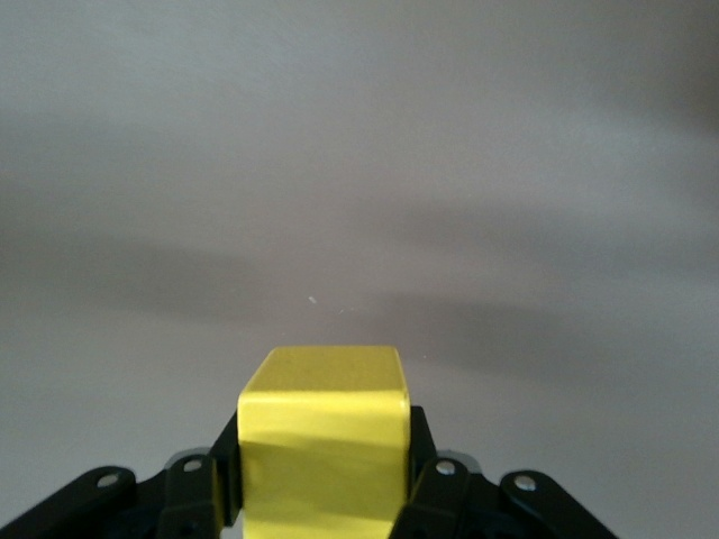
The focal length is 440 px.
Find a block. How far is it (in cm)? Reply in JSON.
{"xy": [322, 410], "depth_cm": 12.8}
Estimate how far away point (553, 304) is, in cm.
32.7
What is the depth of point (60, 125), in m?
0.297
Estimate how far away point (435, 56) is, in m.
0.277
